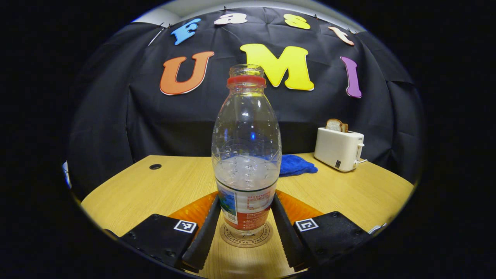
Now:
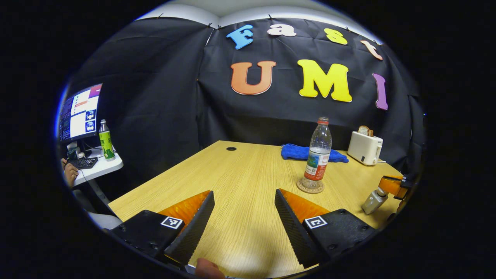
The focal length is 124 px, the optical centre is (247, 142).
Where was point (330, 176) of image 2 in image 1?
hidden
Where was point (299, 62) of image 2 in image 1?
[242, 47]
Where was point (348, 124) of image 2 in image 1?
[310, 119]
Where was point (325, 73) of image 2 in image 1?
[277, 57]
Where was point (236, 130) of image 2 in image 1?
[166, 141]
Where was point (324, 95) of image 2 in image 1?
[275, 84]
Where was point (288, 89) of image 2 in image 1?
[227, 81]
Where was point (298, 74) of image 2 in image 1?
[240, 61]
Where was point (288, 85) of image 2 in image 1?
[226, 76]
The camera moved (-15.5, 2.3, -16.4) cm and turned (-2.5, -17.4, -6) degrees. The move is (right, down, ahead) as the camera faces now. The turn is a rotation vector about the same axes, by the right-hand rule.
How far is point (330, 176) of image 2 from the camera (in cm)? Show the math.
Match in image 1: hidden, so can't triangulate
Depth by eye ≈ 33.6 cm
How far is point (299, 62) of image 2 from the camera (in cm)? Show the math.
Match in image 1: (242, 47)
Lens distortion: too large to triangulate
Depth by eye ≈ 54.8 cm
